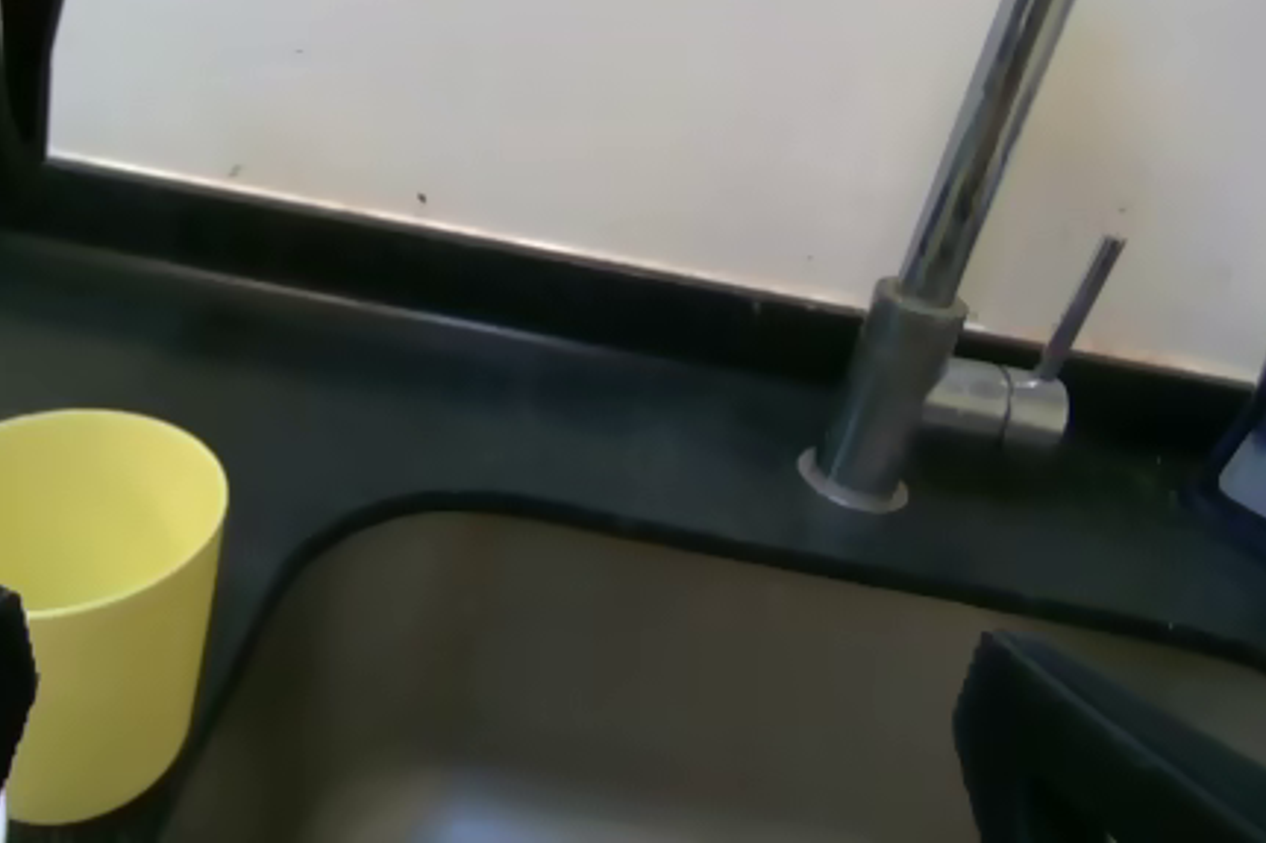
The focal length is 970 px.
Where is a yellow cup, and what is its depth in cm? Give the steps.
Position in the image: (60, 506)
Edges: (1, 423), (169, 760)
Size in the image = √((169 − 1)² + (760 − 423)²) = 377 px
Actual size ≈ 9.7 cm
Depth = focal length × actual size ÷ size in the image = 970 × 9.7 ÷ 377 = 25.0 cm
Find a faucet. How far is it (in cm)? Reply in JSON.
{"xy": [906, 383], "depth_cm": 39.2}
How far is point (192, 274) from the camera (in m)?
0.507
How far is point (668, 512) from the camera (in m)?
0.387
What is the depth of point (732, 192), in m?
0.482
